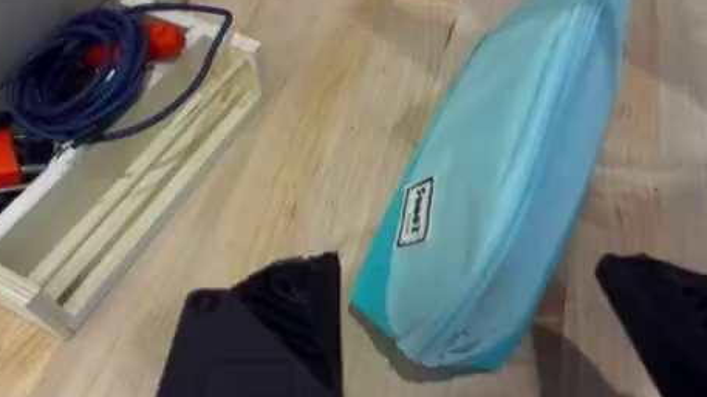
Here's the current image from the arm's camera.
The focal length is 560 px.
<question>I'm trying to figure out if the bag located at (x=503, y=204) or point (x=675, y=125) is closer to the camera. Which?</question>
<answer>The bag located at (x=503, y=204).</answer>
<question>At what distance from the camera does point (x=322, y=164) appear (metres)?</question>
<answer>0.323 metres.</answer>
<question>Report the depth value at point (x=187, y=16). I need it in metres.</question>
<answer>0.334 metres.</answer>
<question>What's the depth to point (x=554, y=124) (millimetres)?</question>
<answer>217 millimetres.</answer>
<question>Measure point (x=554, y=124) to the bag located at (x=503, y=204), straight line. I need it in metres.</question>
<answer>0.042 metres.</answer>
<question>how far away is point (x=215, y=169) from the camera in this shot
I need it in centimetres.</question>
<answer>32.1 centimetres.</answer>
